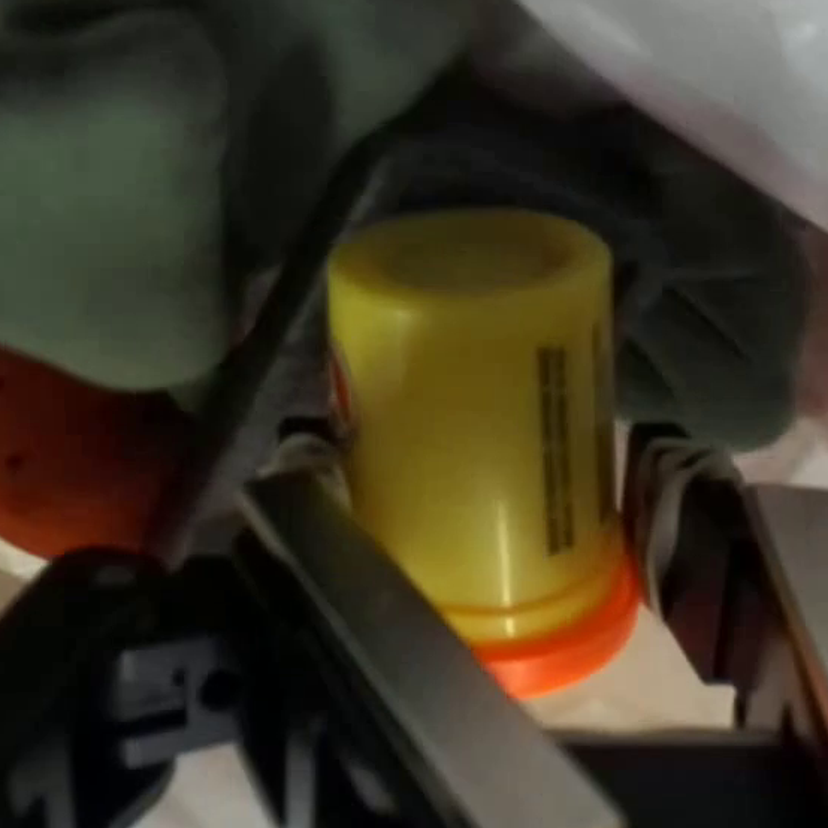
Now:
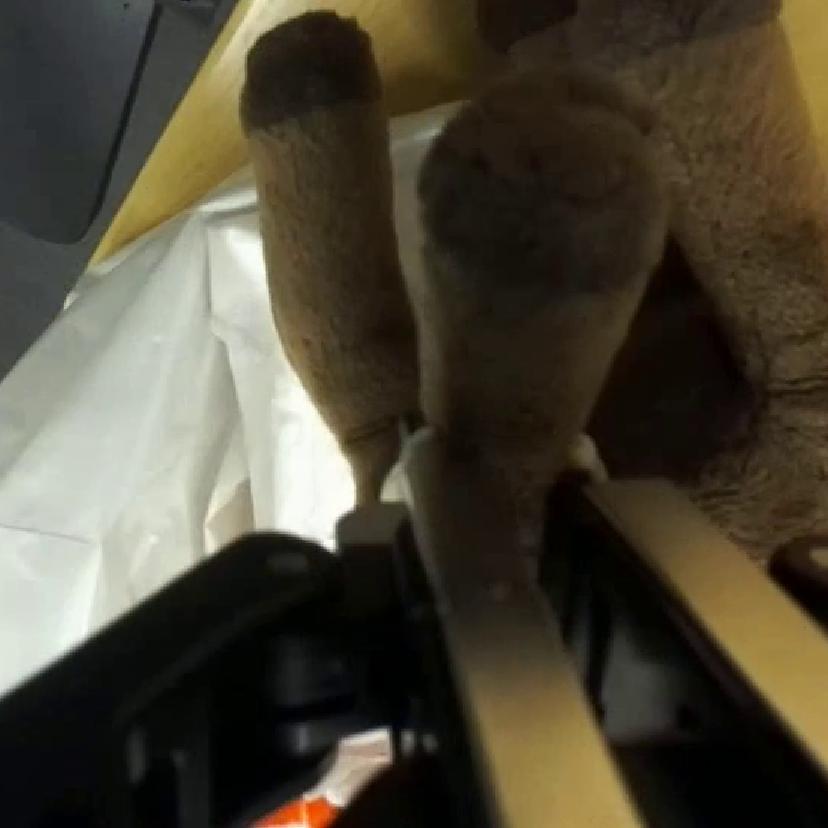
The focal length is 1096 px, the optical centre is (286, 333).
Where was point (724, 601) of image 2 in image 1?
on the gripper
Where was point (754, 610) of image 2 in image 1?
on the gripper
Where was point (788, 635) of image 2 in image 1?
on the gripper
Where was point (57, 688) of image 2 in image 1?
on the gripper
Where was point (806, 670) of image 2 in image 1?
on the gripper
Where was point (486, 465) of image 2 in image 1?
on the gripper
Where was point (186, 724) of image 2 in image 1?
on the gripper
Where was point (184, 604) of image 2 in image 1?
on the gripper
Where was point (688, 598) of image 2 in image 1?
on the gripper
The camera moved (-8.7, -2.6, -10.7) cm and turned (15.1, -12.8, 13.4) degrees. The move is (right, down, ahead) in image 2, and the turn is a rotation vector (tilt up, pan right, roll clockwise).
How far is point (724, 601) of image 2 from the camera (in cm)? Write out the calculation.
Match in image 1: it moves with the camera, so can't triangulate
Depth by eye ≈ 10.6 cm
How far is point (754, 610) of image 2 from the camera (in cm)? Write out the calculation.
Match in image 1: it moves with the camera, so can't triangulate
Depth by eye ≈ 10.4 cm
